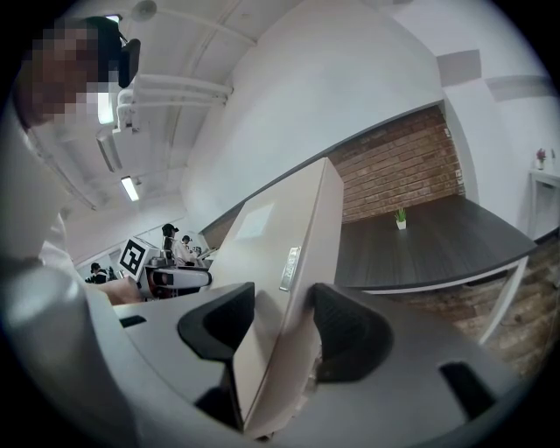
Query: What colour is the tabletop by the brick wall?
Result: The tabletop is a dark grey, almost black.
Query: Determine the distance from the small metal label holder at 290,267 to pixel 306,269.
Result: ~1.3 cm.
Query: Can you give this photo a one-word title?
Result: Gripping
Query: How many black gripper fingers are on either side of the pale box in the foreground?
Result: Two gripper fingers
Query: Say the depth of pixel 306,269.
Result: ~9.7 cm.
